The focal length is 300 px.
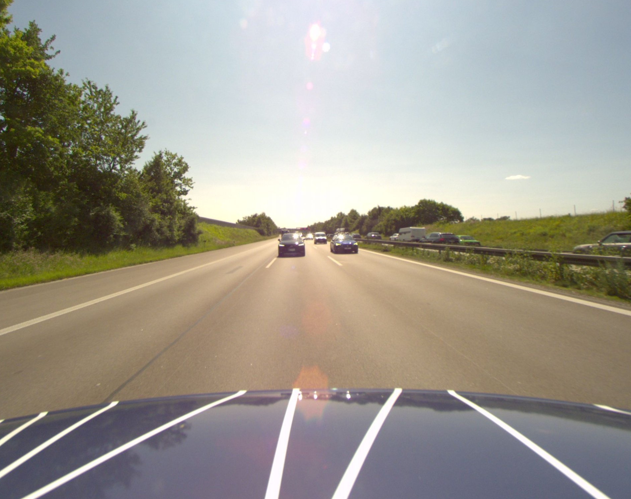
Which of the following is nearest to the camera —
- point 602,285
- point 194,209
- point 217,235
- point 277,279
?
point 602,285

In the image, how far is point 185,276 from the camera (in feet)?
41.4

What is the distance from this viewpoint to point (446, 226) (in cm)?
6966

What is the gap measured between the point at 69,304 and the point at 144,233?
847 inches

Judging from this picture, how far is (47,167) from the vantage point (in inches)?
608

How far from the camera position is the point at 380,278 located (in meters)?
11.0

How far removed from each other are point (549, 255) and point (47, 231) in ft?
78.1

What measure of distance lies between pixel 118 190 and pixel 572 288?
97.5ft

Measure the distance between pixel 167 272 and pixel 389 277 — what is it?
10339mm

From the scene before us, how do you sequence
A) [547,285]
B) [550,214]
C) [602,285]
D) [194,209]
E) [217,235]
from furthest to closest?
[217,235]
[550,214]
[194,209]
[547,285]
[602,285]

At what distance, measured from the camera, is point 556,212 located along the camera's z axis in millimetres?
42998

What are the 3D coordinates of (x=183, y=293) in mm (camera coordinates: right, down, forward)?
(-3950, 1299, 8716)

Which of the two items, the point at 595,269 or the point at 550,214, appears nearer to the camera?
the point at 595,269

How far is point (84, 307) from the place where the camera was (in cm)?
733

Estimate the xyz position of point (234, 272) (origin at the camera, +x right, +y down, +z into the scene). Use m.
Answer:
(-3.84, 1.03, 13.77)

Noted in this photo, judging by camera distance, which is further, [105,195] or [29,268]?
[105,195]

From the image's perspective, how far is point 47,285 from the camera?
1109 centimetres

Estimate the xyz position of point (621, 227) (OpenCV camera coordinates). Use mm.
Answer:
(29772, -2216, 31740)

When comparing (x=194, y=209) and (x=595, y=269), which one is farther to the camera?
(x=194, y=209)

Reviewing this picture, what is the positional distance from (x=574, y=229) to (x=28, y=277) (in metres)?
48.5

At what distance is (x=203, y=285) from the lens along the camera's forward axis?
33.8 ft

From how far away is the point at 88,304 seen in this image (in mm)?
7602

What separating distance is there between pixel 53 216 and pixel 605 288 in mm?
23859
